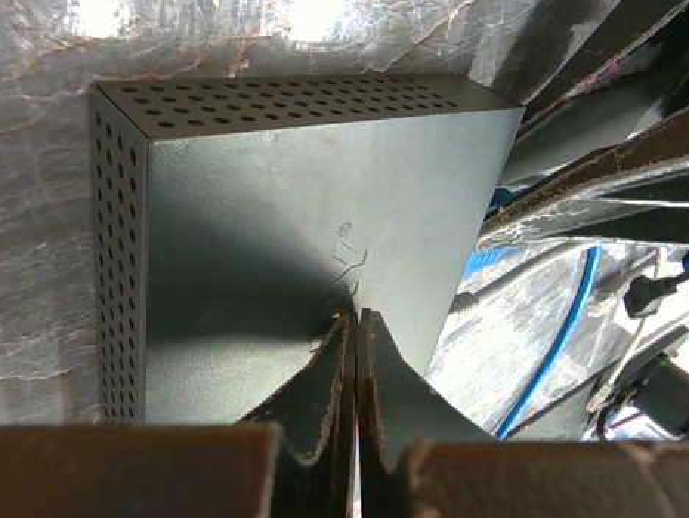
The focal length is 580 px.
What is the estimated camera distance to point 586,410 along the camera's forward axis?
0.531 meters

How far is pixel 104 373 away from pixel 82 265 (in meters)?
0.030

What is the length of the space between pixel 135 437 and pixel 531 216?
0.145 m

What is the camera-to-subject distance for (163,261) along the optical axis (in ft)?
0.327

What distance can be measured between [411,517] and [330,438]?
0.044 metres

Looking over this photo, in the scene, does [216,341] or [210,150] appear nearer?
[210,150]

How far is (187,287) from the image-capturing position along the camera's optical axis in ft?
0.350

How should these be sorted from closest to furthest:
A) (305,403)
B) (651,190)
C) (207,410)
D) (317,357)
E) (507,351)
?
(305,403) < (317,357) < (207,410) < (651,190) < (507,351)

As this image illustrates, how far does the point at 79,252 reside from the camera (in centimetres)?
11.9

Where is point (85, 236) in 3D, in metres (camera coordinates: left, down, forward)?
(0.052, -0.005, 0.118)

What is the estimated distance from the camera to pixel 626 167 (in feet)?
0.467

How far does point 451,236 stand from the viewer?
15.8 centimetres

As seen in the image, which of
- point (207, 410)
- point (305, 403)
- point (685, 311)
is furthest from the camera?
point (685, 311)

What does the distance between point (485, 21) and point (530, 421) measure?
0.353m

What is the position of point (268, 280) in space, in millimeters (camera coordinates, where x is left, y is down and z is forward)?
(16, 4, 120)

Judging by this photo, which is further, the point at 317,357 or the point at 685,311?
the point at 685,311

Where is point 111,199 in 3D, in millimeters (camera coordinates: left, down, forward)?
(41, -11, 104)

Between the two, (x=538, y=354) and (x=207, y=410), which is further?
(x=538, y=354)

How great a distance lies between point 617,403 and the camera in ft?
1.854

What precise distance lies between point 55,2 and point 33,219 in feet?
0.130

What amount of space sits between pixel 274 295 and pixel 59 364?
0.052 metres

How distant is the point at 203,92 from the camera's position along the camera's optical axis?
107 mm

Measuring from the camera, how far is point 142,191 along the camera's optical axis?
9.1 cm
